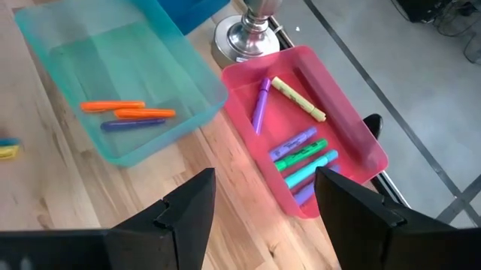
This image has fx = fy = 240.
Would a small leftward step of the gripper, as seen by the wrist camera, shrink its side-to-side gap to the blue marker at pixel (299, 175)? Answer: no
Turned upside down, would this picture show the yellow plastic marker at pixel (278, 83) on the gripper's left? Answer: yes
